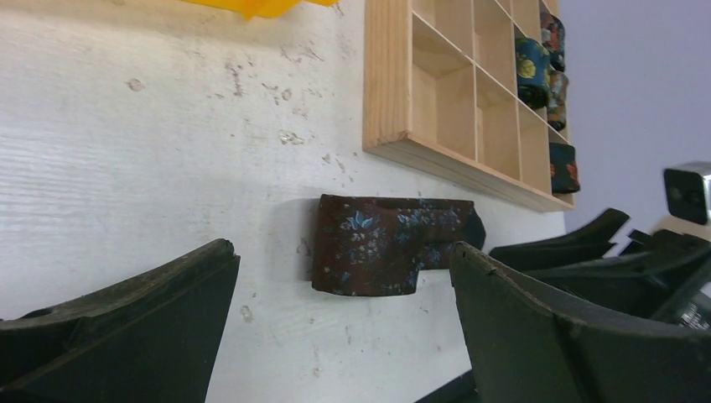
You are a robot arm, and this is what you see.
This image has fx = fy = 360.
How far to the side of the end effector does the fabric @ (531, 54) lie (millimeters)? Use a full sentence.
Centering the tool tip on the fabric @ (531, 54) calls for a sideways translation of 230 millimeters to the right.

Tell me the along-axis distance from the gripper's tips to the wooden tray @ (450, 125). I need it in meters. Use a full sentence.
The axial distance from the jaws to the wooden tray @ (450, 125) is 0.228 meters.

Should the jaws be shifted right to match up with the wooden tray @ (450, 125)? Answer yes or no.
Yes

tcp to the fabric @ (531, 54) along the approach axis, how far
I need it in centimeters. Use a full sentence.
The gripper's remaining advance to be level with the fabric @ (531, 54) is 36.4 centimeters.

